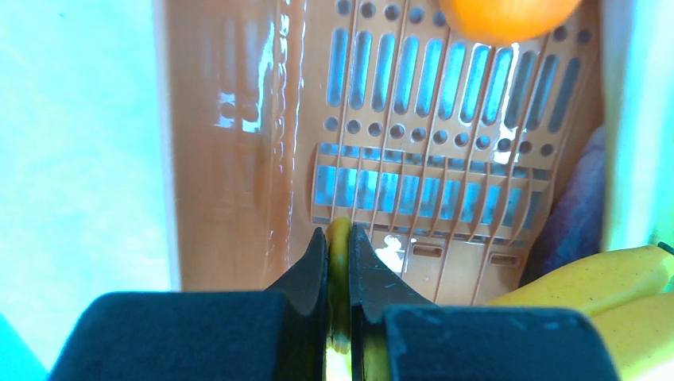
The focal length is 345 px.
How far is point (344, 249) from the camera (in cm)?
11.7
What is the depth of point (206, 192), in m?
0.291
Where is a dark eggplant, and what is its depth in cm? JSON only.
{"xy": [577, 215], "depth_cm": 23.8}
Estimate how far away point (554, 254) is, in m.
0.246
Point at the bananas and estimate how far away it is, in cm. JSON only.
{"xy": [611, 273], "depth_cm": 15.6}
